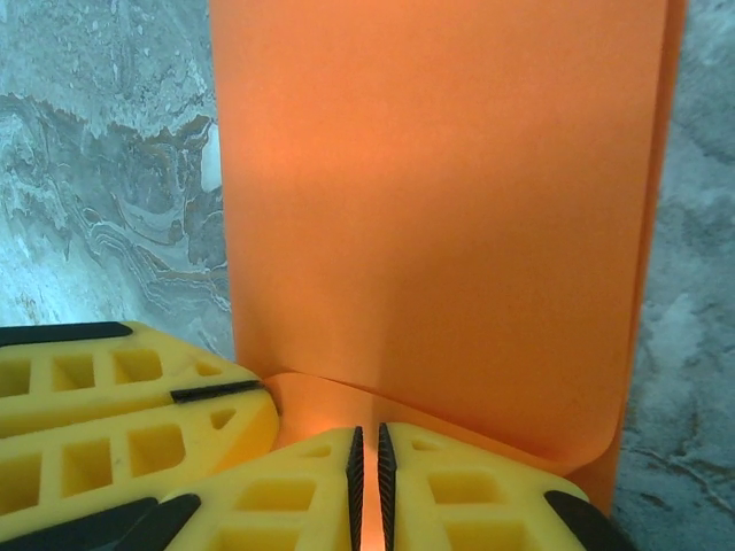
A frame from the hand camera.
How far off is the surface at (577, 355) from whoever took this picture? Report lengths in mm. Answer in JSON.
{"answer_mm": 67}
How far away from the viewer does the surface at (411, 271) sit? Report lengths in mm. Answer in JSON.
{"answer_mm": 83}
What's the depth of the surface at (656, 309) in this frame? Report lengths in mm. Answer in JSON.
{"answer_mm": 60}
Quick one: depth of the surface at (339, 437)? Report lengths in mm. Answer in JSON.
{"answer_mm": 82}
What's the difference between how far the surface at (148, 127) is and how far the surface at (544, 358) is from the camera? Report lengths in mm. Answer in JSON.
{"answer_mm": 68}
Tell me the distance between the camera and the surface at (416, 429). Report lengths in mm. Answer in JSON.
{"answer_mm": 85}
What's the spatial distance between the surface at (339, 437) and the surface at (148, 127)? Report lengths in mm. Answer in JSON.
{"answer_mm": 113}
